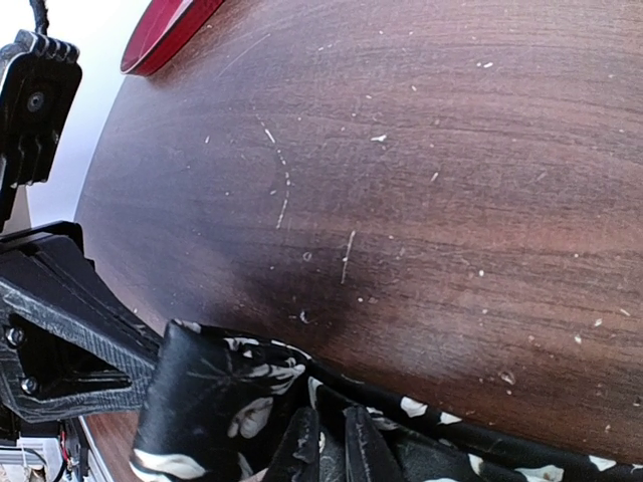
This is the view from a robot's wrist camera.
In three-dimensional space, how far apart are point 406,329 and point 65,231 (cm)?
15.8 cm.
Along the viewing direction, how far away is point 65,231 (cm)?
13.3 cm.
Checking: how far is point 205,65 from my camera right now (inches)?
9.1 in.
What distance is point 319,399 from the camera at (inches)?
3.9 in.
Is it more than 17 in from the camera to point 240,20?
No.
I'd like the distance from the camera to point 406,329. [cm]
9.7 cm.
